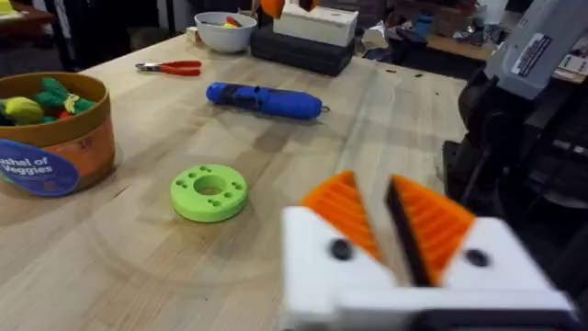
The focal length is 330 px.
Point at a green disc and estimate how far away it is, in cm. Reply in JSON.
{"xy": [209, 187], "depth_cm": 41.8}
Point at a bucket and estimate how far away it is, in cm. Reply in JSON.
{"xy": [56, 153], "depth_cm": 34.4}
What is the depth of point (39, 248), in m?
0.324
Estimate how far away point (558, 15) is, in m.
0.325
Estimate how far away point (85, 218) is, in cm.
36.1
